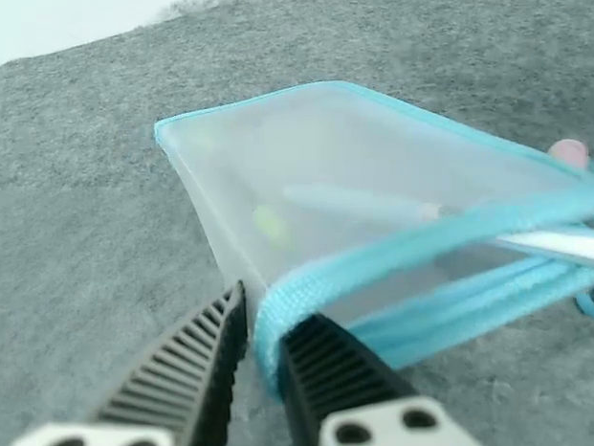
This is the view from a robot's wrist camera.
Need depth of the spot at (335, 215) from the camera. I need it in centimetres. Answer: The spot at (335, 215) sits about 20.1 centimetres away.
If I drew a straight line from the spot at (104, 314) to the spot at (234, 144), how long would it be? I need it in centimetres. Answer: It's about 11.3 centimetres.
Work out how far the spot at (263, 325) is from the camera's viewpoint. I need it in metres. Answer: Looks like 0.100 metres.
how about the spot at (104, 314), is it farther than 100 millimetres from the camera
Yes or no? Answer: yes
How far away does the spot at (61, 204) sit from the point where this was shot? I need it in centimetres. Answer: It's roughly 26.3 centimetres from the lens.
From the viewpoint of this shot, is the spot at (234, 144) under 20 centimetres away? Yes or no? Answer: no
